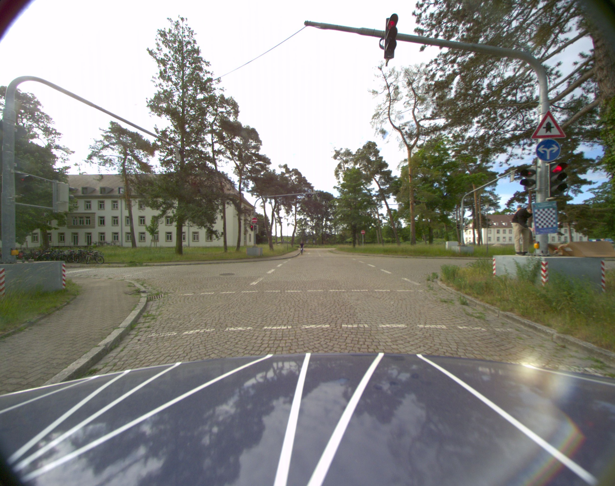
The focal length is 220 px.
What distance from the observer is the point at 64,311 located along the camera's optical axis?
17.8 ft

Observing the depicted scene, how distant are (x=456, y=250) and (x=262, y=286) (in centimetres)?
2281

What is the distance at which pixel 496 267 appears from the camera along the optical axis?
6407 mm

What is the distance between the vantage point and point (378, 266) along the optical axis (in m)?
15.0

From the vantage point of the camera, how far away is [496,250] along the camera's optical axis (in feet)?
75.8

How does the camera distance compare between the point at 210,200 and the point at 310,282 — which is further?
the point at 210,200

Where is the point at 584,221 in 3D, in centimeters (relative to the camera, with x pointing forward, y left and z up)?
(2379, -3045, 268)

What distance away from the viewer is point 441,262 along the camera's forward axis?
17742mm

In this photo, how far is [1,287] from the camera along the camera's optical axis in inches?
194

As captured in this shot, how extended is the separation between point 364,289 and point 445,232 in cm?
7240

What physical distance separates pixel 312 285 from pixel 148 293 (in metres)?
6.07

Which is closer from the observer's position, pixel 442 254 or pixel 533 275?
pixel 533 275

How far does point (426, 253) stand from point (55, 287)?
1078 inches

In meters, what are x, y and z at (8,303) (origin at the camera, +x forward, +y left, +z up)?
(4.65, 6.46, -1.25)

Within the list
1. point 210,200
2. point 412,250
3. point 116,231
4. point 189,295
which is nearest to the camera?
point 189,295

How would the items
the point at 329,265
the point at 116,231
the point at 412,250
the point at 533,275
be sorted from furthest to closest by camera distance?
the point at 116,231 → the point at 412,250 → the point at 329,265 → the point at 533,275

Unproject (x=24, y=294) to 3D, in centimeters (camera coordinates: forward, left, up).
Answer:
(540, 712, -123)

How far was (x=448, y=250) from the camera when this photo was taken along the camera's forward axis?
23.6 m

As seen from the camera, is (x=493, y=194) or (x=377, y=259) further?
(x=493, y=194)

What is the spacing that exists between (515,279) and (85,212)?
68.5 meters

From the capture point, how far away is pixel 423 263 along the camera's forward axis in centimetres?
1650

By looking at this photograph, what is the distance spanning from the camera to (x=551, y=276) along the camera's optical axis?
5.08 meters

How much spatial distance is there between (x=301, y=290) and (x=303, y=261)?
452 inches
